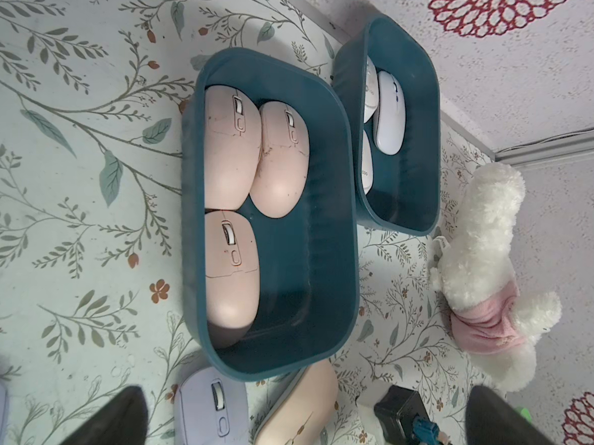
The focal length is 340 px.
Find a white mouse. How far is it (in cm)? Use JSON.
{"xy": [390, 117], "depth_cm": 47.5}
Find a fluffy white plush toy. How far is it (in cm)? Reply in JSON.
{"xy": [501, 322], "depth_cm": 46.5}
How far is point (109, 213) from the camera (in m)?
0.260
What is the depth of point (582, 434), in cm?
61.4
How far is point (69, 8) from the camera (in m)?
0.257
